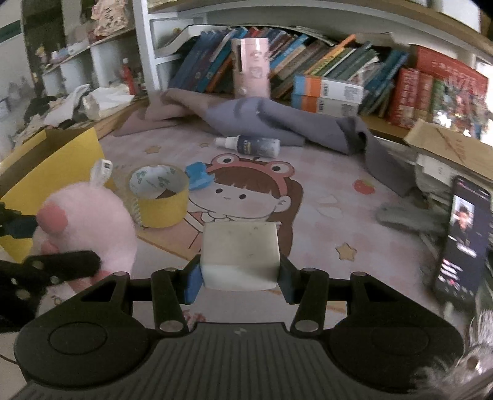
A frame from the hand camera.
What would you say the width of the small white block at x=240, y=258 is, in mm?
Roughly 45 millimeters
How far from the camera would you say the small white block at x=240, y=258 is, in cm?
Roughly 12.7 centimeters
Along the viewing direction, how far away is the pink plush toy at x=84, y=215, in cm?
Roughly 12.0 centimeters
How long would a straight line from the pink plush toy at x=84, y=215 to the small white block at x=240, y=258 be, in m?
Roughly 0.100 meters
